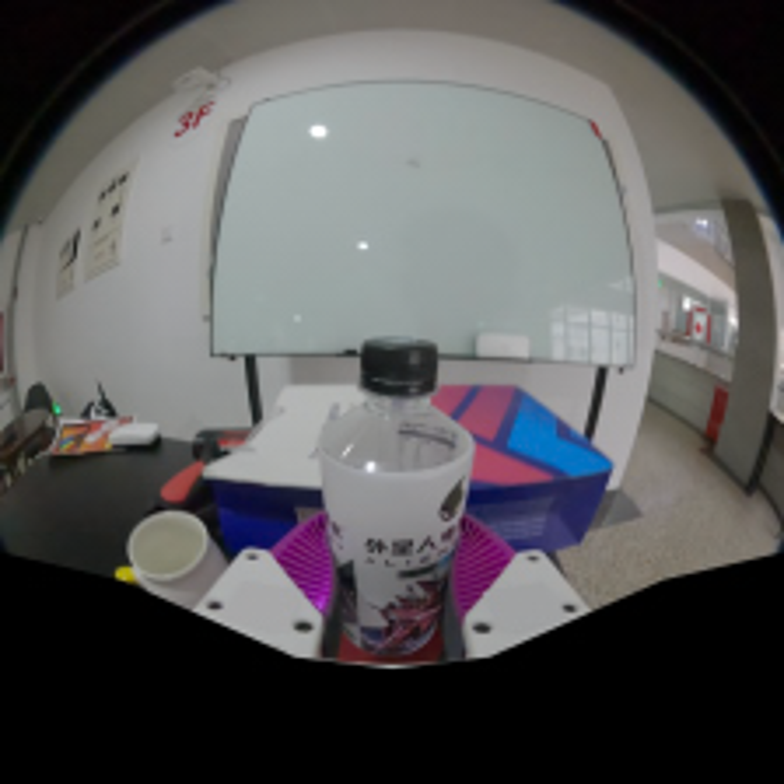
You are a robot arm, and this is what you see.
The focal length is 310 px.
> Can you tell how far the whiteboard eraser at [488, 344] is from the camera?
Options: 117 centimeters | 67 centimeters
67 centimeters
